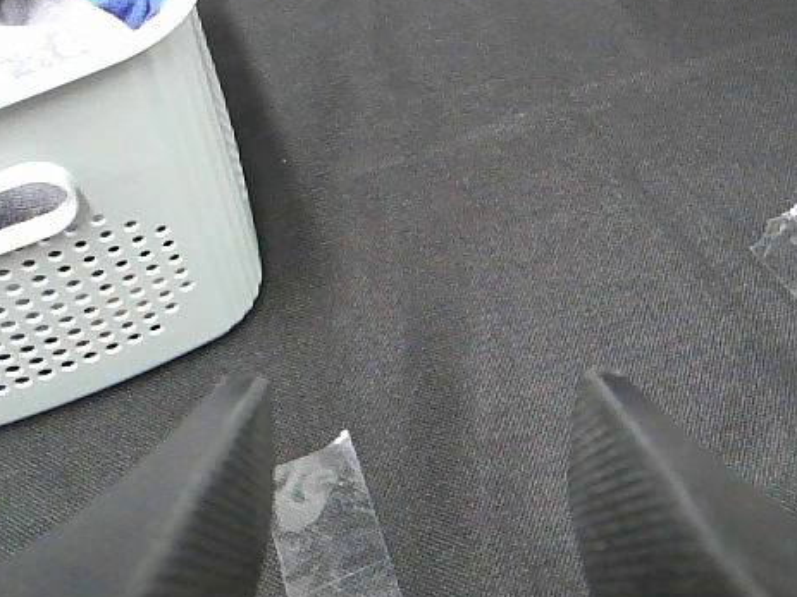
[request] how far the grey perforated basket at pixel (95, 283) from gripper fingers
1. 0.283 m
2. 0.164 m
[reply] 1.
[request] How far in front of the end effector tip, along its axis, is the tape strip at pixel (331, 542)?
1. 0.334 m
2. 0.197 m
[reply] 2.
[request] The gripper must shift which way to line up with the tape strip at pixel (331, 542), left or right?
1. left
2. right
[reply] 1.
